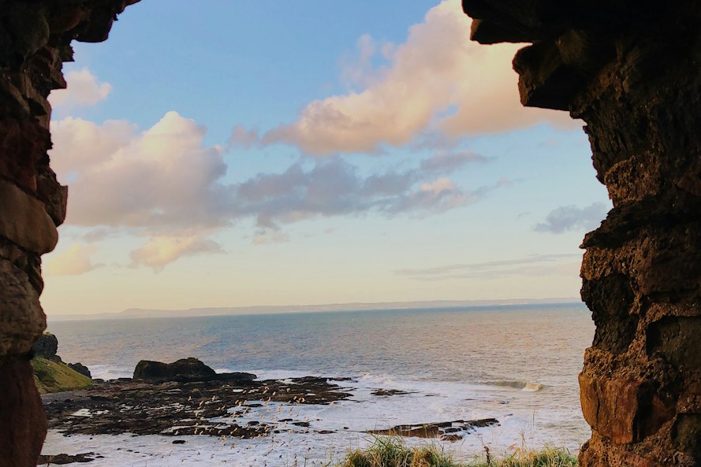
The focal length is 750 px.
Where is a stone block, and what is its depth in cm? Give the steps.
Position in the image: (622, 407)
Edges: (580, 393), (665, 421)
Span in pixels = sqrt((665 - 580)**2 + (421 - 393)**2) = 89 px
Actual span ~ 17.0 cm
Depth = focal length * actual span / span in pixels = 750 * 17.0 / 89 = 143.3 cm
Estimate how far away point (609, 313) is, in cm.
146.9
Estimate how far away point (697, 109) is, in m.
1.334
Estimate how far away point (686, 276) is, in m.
1.364
